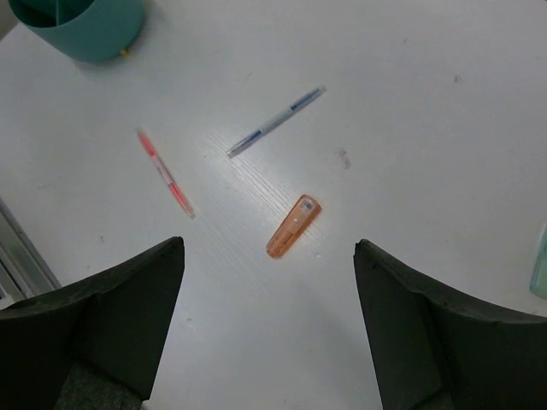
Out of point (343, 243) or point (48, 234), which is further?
point (48, 234)

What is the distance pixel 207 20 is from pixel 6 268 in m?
0.459

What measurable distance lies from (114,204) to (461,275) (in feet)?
1.455

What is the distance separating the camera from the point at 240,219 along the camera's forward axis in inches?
16.63

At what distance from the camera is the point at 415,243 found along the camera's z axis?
0.382m

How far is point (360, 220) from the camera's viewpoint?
1.305ft

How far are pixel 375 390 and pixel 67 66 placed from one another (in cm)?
61.8

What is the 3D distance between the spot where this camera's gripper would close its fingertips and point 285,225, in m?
0.253

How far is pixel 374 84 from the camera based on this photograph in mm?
424

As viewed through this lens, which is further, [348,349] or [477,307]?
[348,349]

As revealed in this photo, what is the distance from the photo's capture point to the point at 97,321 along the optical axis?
8.0cm

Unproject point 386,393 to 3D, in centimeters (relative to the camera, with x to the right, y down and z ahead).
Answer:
(3.3, 6.0, 10.4)

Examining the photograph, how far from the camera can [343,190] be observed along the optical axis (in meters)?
0.407

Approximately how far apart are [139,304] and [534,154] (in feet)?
1.442

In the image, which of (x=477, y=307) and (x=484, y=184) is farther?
(x=484, y=184)

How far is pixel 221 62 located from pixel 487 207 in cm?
38.6

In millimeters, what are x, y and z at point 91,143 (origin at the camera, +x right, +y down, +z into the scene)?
(-274, -85, 480)

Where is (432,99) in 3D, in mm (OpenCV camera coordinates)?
(185, -126, 408)

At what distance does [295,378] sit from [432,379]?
34.7 cm

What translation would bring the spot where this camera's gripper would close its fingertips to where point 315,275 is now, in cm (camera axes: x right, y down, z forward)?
(4.7, 6.7, 24.6)

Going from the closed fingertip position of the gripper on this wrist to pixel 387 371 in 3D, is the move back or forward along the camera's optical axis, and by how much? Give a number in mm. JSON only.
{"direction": "back", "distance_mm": 46}

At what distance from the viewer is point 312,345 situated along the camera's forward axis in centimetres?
38.2

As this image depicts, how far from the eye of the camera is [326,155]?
0.418m

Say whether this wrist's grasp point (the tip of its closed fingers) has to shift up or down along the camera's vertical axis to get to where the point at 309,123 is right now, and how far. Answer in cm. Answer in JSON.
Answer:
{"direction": "up", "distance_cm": 12.0}

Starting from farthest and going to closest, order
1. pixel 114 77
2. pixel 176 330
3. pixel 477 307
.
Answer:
pixel 114 77
pixel 176 330
pixel 477 307

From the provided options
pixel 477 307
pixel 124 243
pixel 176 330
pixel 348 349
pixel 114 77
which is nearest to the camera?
pixel 477 307

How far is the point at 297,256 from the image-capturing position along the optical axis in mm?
403
